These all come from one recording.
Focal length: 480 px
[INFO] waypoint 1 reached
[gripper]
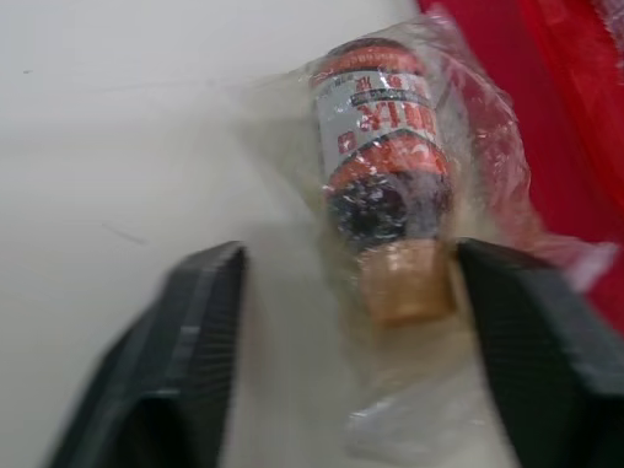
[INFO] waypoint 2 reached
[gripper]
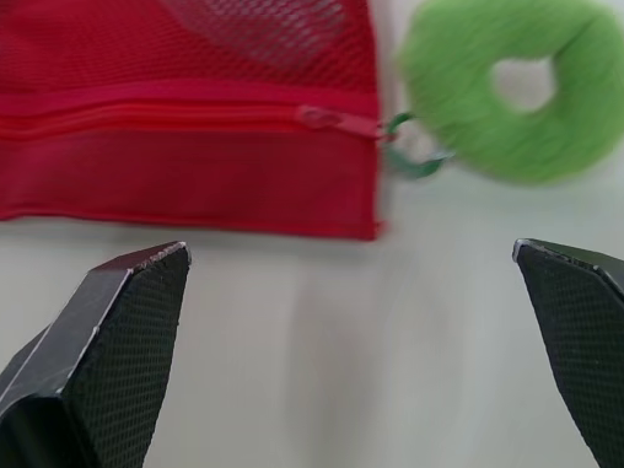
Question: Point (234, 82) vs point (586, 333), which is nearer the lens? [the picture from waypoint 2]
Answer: Point (586, 333)

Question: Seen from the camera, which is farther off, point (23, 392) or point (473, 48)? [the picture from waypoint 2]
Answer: Point (473, 48)

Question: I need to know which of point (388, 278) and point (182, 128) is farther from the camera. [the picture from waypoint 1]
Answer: Point (182, 128)

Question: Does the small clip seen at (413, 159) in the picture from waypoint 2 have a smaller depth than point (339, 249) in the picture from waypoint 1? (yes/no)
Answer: No

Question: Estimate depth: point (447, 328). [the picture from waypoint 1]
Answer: 0.102 m

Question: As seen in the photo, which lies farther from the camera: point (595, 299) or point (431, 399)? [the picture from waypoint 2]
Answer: Point (431, 399)

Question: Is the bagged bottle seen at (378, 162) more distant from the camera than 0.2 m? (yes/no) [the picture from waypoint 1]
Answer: No

